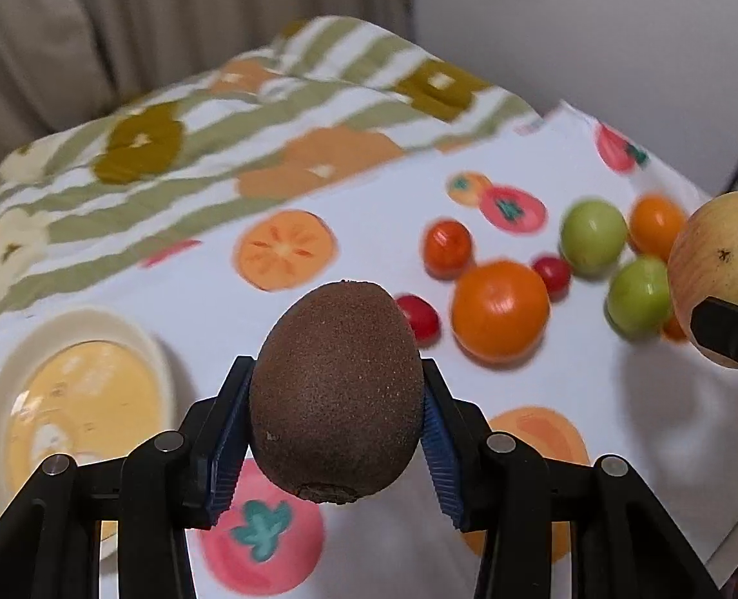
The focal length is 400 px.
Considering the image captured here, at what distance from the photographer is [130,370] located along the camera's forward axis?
0.783 feet

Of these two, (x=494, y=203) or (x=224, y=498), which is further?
(x=494, y=203)

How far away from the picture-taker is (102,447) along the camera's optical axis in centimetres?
20.8

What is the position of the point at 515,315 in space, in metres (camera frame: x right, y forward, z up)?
(0.081, 0.209, -0.010)

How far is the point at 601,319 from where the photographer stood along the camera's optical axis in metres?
0.249

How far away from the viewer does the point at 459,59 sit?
107.8cm

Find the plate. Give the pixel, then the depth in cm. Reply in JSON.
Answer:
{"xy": [82, 400], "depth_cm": 22.6}

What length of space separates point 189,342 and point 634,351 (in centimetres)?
31.5

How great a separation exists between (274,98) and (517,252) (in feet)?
2.216

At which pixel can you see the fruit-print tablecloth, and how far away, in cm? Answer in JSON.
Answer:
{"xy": [211, 317], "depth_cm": 27.3}

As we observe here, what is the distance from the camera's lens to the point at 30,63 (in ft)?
2.093

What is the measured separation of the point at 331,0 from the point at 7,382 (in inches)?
54.40

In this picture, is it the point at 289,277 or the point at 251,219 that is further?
the point at 251,219

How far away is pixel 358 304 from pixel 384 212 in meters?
0.230

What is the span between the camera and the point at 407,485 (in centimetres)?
20.1

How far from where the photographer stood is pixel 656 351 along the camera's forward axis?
228mm

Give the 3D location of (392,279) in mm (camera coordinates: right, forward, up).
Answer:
(17, 283, 14)

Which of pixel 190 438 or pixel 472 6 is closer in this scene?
pixel 190 438

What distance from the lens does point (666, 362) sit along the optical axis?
0.728 feet
